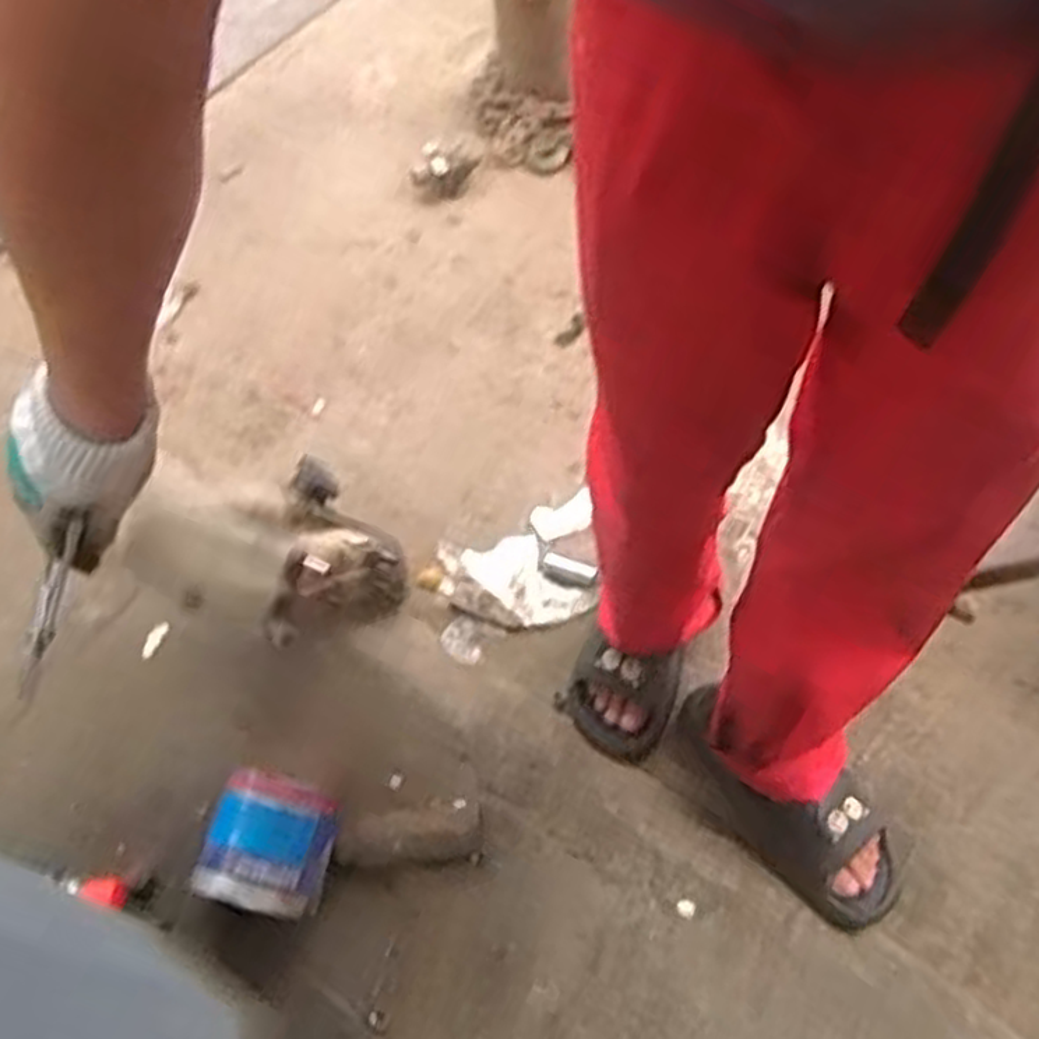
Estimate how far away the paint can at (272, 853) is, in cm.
94.8
